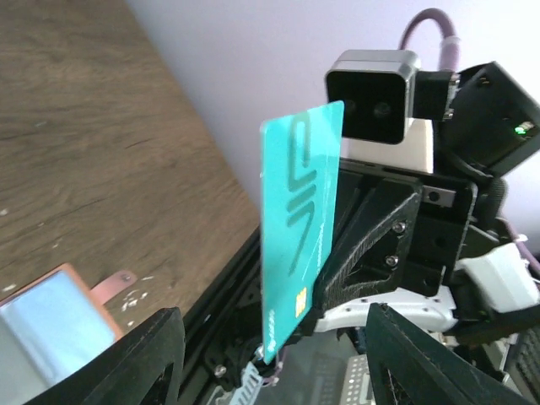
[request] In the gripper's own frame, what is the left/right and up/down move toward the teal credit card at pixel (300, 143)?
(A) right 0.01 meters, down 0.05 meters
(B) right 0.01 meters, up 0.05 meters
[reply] (B)
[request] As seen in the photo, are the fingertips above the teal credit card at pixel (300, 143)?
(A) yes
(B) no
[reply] (B)
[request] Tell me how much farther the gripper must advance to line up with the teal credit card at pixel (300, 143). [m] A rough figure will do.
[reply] 0.03 meters
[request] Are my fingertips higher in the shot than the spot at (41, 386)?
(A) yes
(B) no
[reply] (A)
